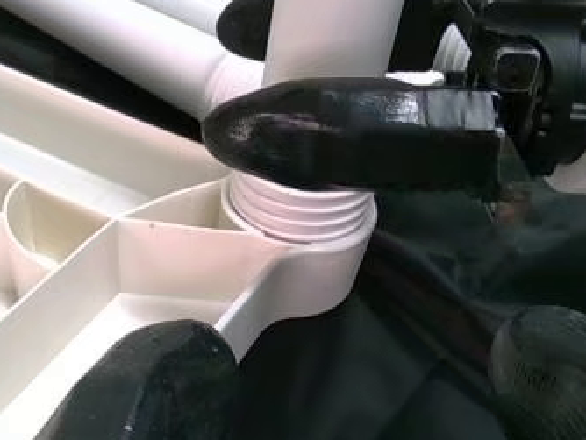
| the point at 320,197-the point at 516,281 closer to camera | the point at 320,197 |
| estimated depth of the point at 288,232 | 21 centimeters |
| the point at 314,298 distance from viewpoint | 23 centimeters |
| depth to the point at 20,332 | 18 centimeters |
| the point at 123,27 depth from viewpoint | 29 centimeters |
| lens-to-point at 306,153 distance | 17 centimeters |
